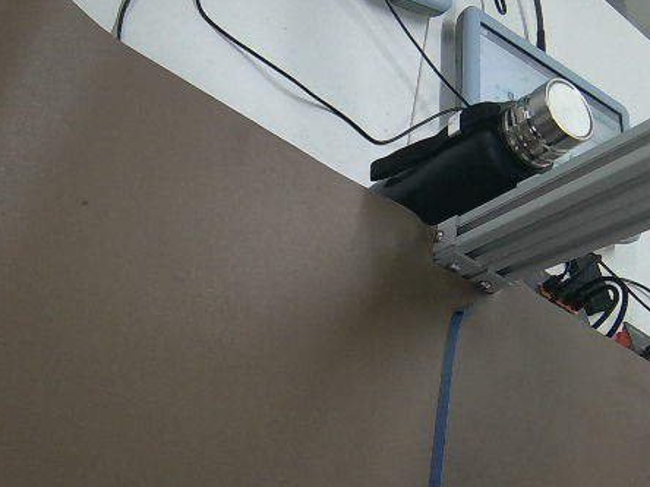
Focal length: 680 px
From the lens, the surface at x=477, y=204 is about 523 mm away.
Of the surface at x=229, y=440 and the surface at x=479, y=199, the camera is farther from the surface at x=479, y=199.
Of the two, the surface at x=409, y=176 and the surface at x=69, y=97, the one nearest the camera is the surface at x=69, y=97.
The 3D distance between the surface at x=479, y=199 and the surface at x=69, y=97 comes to 297 mm.
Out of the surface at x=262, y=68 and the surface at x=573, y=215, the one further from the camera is the surface at x=262, y=68.
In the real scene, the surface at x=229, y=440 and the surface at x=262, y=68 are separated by 388 mm, point to point.
